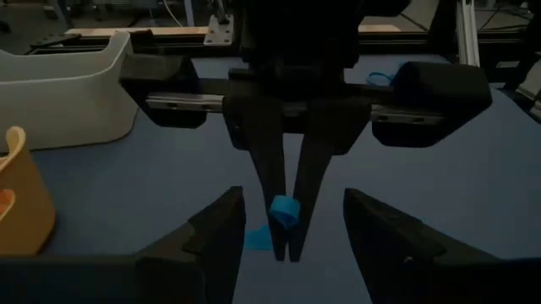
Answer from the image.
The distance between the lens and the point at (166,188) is 258 mm.
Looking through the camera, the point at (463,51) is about 461 mm away.
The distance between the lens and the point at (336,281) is 195 mm.
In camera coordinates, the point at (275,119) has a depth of 136 mm.
